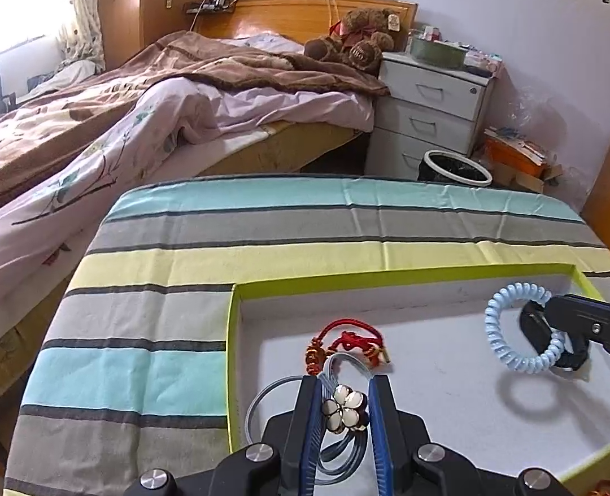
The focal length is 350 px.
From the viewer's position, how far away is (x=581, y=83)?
104.3 cm

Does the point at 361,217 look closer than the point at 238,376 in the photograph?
No

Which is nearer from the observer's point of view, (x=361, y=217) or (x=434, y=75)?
(x=361, y=217)

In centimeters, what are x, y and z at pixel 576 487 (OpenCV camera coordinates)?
(15.6, 13.5, 11.7)

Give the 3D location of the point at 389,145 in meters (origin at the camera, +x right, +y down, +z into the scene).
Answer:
(0.318, -0.407, 1.290)

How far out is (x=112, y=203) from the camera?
540 mm

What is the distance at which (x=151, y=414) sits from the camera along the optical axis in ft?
0.53

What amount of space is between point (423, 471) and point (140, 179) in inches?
26.04

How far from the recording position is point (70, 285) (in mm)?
238

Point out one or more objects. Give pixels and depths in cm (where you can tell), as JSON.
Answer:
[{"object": "flower bracelet", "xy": [346, 409]}, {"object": "tray", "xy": [239, 353]}, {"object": "bed", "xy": [69, 127]}, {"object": "striped cloth", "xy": [154, 375], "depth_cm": 18.0}]

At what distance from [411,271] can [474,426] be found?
10.5 centimetres

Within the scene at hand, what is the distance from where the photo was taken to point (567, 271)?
23.5 cm

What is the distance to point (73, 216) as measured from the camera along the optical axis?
0.47 m

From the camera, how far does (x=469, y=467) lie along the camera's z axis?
61 millimetres

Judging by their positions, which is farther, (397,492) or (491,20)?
(491,20)

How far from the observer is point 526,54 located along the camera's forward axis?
1.14 m

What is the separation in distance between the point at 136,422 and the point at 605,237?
1.38m

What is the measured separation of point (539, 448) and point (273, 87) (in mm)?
1000
